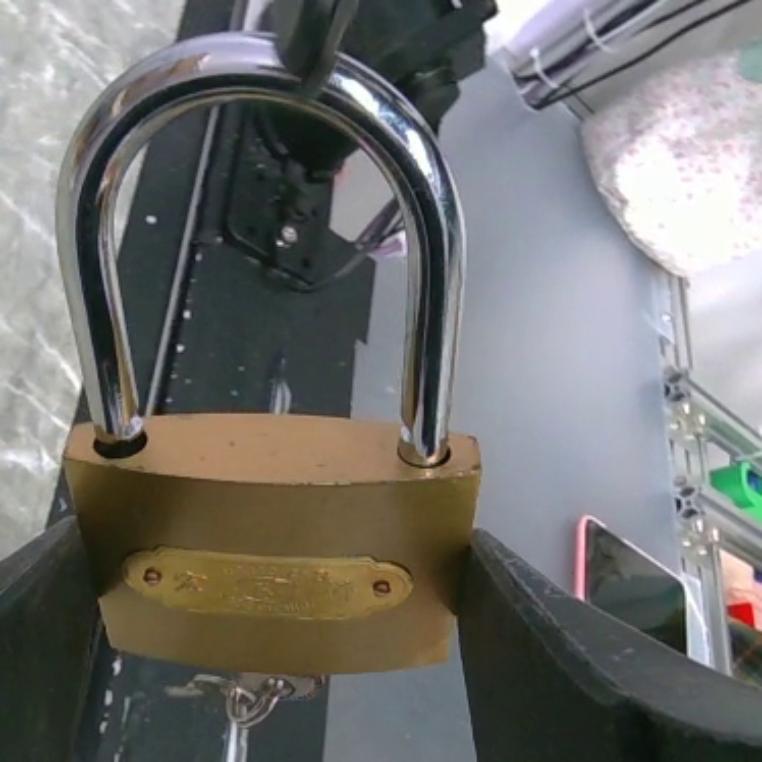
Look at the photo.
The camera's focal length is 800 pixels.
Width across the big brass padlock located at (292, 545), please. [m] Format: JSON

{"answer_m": 0.054}

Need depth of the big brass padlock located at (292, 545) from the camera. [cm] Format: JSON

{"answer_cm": 12.9}

